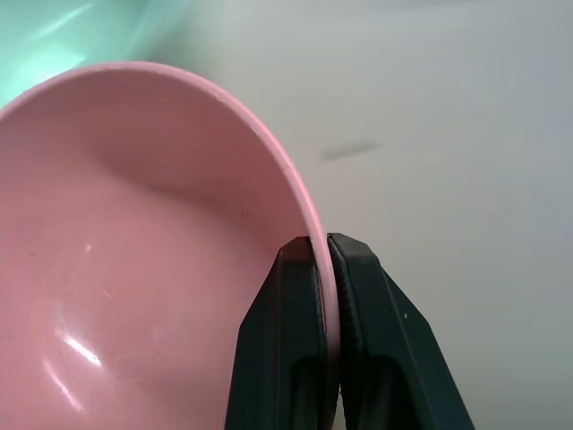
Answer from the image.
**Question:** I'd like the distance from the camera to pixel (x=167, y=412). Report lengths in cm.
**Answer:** 11.9 centimetres

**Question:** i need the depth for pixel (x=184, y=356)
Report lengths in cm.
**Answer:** 11.9 centimetres

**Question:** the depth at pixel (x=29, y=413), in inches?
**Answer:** 5.1 inches

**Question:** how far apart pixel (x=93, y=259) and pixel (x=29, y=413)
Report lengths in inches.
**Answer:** 2.5 inches

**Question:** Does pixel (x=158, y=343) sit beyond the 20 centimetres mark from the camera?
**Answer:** Nope

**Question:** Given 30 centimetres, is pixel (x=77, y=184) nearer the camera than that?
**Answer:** Yep

